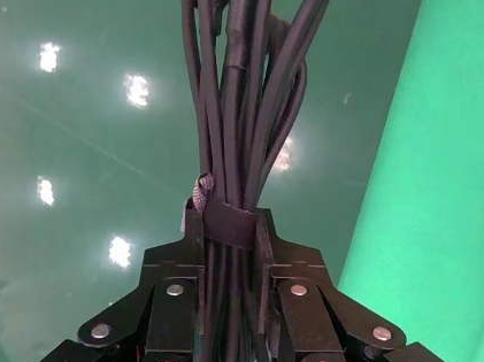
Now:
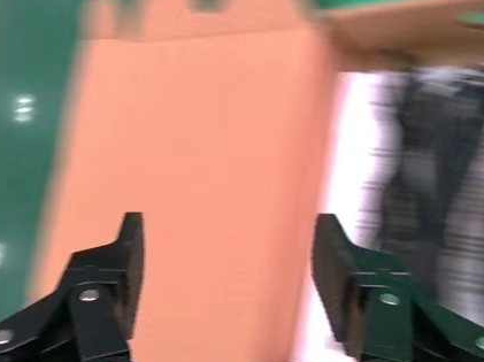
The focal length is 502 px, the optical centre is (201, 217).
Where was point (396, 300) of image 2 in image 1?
on the gripper
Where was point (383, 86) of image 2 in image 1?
out of view
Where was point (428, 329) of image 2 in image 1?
on the gripper
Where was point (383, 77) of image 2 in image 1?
out of view
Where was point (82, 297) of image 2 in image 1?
on the gripper
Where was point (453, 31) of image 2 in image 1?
out of view
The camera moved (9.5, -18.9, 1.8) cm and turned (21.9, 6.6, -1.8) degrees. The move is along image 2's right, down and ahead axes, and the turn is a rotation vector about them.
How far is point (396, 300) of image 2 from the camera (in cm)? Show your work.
Same point in image 1: it moves with the camera, so can't triangulate
Depth by eye ≈ 11.6 cm
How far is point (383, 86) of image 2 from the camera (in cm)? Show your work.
Same point in image 1: out of view, so can't triangulate
Depth by eye ≈ 30.9 cm
